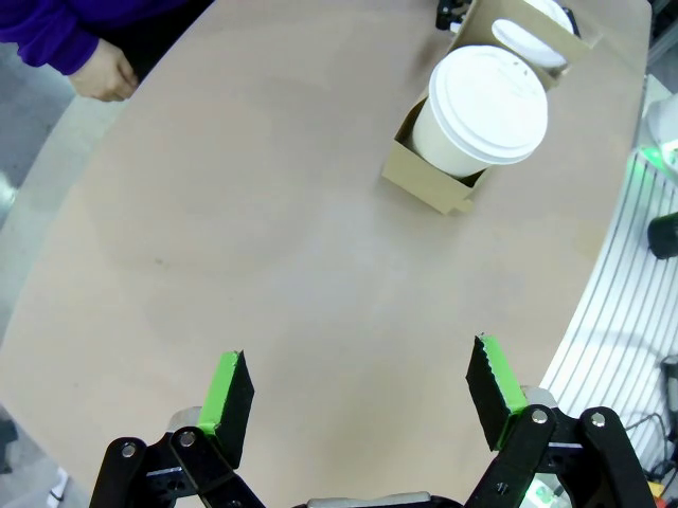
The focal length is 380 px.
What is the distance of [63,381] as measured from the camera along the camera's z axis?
0.374m

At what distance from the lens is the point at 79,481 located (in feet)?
1.170

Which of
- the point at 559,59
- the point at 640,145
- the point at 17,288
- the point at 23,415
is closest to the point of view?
the point at 559,59

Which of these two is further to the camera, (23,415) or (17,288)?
(17,288)

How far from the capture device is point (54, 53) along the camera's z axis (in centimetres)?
37.2

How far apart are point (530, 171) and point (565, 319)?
0.585ft

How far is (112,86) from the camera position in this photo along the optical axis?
18.38 inches

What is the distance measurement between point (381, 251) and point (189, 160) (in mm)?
241

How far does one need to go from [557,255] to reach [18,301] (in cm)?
69.1

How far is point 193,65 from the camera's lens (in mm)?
426

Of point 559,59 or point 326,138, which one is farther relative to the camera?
point 326,138

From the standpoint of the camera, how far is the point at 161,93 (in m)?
0.421

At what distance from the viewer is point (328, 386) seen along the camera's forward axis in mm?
379

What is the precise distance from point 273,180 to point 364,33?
0.755 feet

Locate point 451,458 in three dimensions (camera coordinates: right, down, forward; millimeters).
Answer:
(124, 218, 370)

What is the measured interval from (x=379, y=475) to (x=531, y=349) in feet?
0.712

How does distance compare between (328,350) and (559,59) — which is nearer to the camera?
(559,59)

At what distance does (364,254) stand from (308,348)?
113 mm

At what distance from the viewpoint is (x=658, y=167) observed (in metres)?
0.548

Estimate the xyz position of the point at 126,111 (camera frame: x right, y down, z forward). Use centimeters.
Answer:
(-27.4, -19.1, 41.9)

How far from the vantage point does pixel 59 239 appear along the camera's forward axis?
39.7cm

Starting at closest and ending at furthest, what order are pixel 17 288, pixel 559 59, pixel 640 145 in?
1. pixel 559 59
2. pixel 640 145
3. pixel 17 288

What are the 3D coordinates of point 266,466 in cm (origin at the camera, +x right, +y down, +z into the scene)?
(-7.8, 22.2, 36.7)
